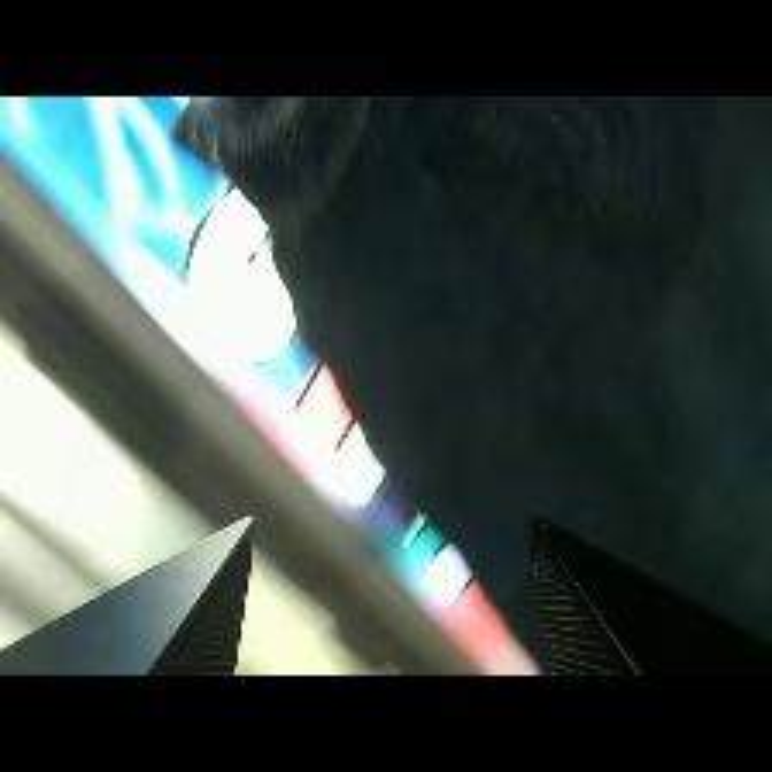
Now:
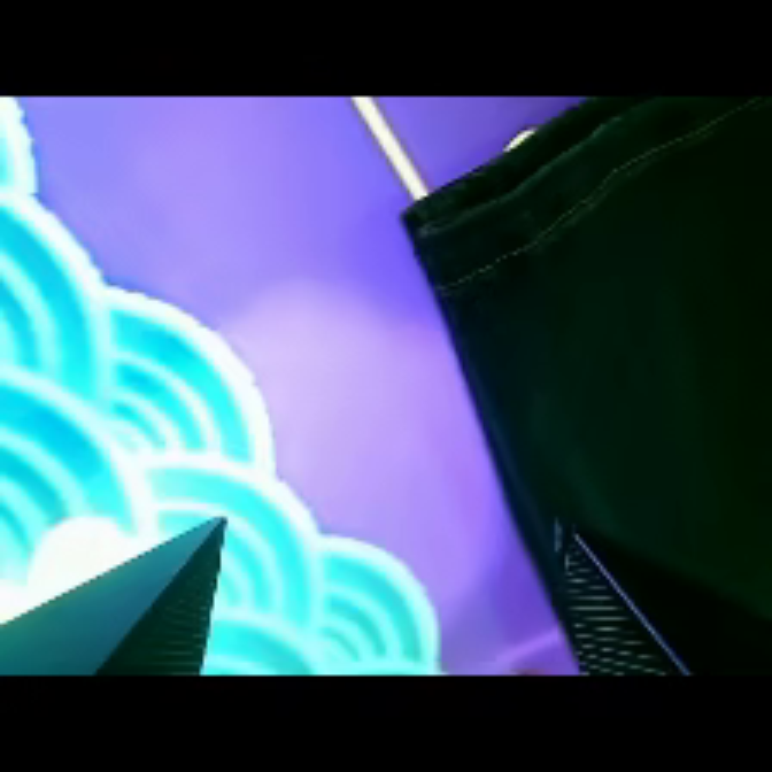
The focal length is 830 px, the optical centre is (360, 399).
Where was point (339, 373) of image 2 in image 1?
out of view
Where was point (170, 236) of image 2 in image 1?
out of view
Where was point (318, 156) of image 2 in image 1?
out of view
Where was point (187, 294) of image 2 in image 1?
out of view
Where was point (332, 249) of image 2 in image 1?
out of view
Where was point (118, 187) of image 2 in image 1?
out of view
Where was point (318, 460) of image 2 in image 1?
out of view
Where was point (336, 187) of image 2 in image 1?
out of view
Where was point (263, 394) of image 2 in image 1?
out of view
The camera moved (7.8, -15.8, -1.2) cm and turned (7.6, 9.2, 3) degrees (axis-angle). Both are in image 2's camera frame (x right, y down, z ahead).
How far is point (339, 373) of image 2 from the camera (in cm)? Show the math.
Match in image 1: out of view, so can't triangulate
Depth ≈ 27.6 cm
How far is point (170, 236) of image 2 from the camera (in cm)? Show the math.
Match in image 1: out of view, so can't triangulate
Depth ≈ 24.5 cm
